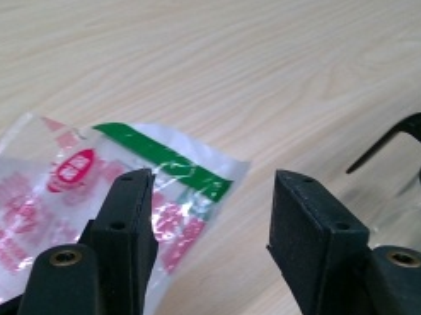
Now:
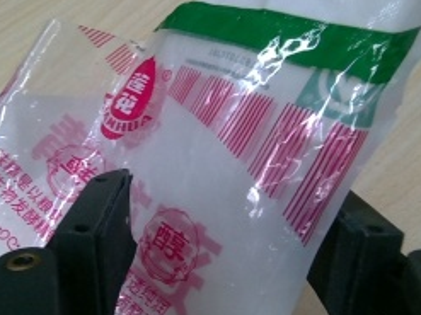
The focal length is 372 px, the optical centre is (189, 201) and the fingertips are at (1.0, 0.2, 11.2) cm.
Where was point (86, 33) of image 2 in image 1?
[46, 122]
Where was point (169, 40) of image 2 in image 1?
[106, 142]
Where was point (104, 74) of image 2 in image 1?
[52, 148]
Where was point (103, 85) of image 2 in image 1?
[49, 155]
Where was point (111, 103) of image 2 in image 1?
[56, 169]
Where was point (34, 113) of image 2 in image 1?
[2, 172]
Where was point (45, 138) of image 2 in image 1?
[5, 189]
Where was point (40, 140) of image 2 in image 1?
[2, 189]
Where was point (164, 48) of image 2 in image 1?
[102, 146]
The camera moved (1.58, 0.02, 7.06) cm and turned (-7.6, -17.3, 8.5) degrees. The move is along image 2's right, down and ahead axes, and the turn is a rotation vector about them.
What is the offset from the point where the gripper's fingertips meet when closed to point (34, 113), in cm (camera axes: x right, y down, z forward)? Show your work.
In image 1: (2, 172)
Lens distortion: small
Corrected for the turn = (2, 172) rotated by (7.6, 17.3, -8.5) degrees = (120, 145)
Shift in x = 120 - 34 = 86 px
Pixels from centre = 120 - 189 = -69 px
Depth = (focal length × move right - pixels from centre × move ahead) / shift = (372 × 1.58 - (-69) × 7.06) / 86 = (587.76 - (-487.14)) / 86 = 1074.9 / 86 = 12.5 cm
Right of the camera = (x - centre x) × depth / focal length = (34 - 189) × 12.5 / 372 = -5.2 cm
Down from the camera = (y - centre y) × depth / focal length = (113 - 201) × 12.5 / 372 = -3.0 cm
Offset = (right, down, depth) - fingertips = (-5.2, -3.0, 12.5) - (1.0, 0.2, 11.2) = (-6.2, -3.2, 1.3) cm
Between the fingers? no
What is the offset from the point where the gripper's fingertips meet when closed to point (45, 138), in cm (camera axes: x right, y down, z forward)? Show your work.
In image 1: (5, 189)
Lens distortion: small
Corrected for the turn = (5, 189) rotated by (7.6, 17.3, -8.5) degrees = (126, 160)
Shift in x = 126 - 45 = 81 px
Pixels from centre = 126 - 189 = -63 px
Depth = (focal length × move right - pixels from centre × move ahead) / shift = (372 × 1.58 - (-63) × 7.06) / 81 = (587.76 - (-444.78)) / 81 = 1032.54 / 81 = 12.7 cm
Right of the camera = (x - centre x) × depth / focal length = (45 - 189) × 12.7 / 372 = -4.9 cm
Down from the camera = (y - centre y) × depth / focal length = (138 - 201) × 12.7 / 372 = -2.2 cm
Offset = (right, down, depth) - fingertips = (-4.9, -2.2, 12.7) - (1.0, 0.2, 11.2) = (-5.9, -2.4, 1.5) cm
Between the fingers? no
